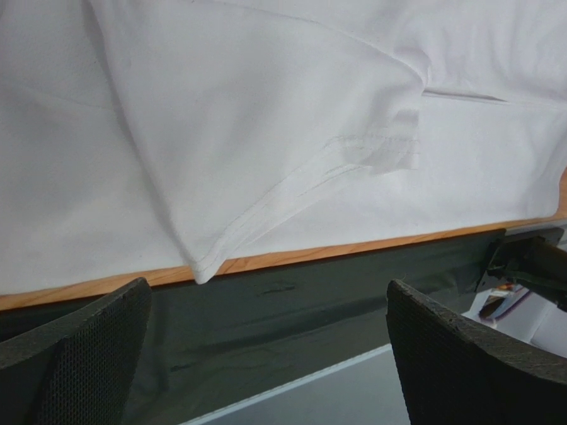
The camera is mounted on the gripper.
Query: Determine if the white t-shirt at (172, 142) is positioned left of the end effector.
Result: yep
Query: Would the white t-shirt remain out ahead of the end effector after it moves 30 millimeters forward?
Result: yep
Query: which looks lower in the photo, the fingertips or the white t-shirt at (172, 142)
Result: the fingertips
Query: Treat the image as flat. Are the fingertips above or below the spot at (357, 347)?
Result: above
